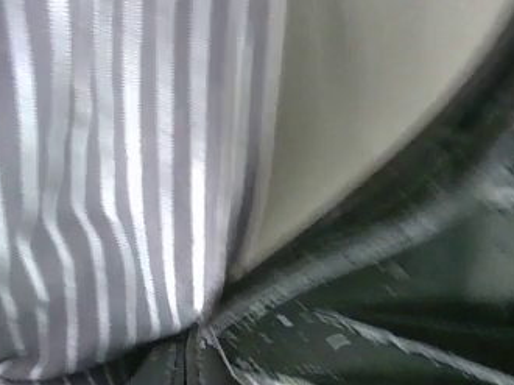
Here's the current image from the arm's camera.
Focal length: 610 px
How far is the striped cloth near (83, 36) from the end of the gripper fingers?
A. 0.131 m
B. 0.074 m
B. 0.074 m
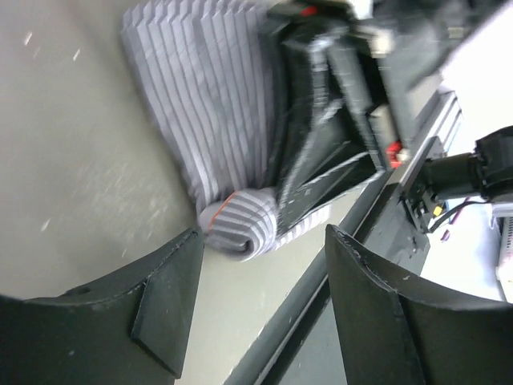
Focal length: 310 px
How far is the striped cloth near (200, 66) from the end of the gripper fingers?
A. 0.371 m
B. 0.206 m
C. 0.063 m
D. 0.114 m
D. 0.114 m
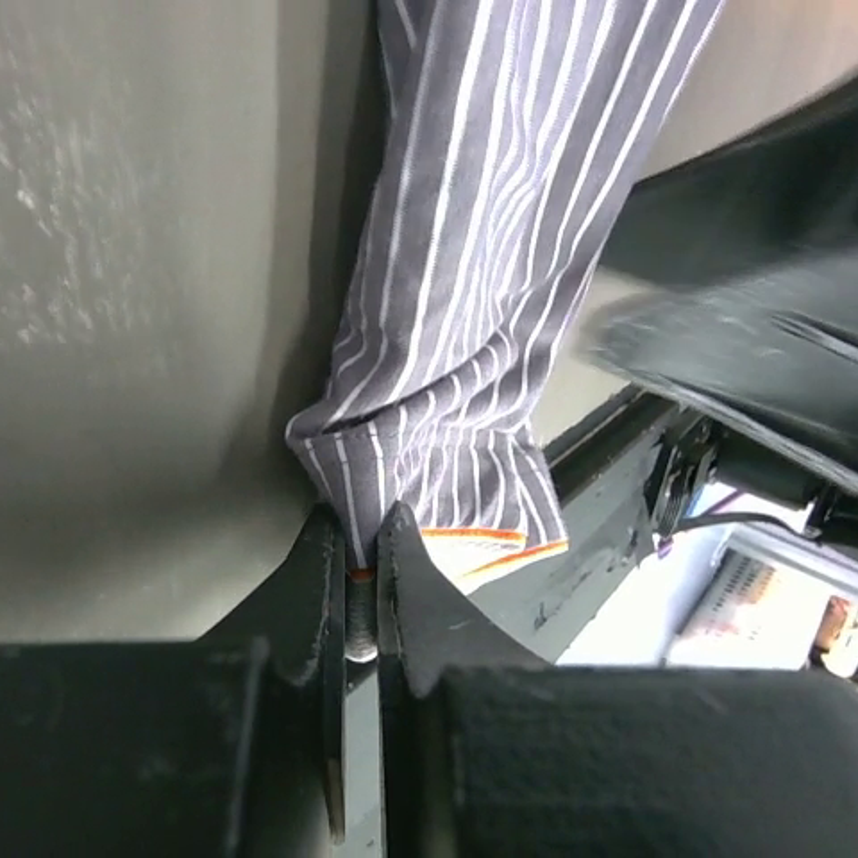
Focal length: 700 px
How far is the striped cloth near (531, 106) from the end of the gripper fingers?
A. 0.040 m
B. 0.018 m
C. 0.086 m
C. 0.086 m
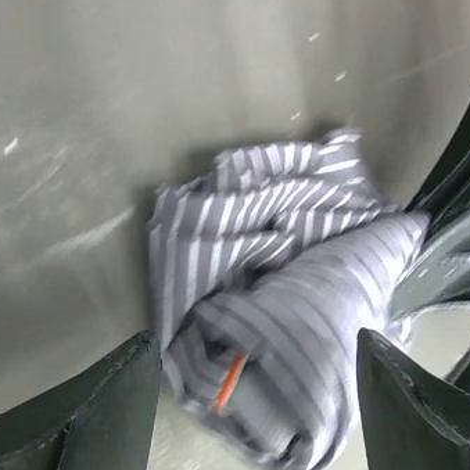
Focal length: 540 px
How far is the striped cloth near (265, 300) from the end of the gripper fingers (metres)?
0.016 m
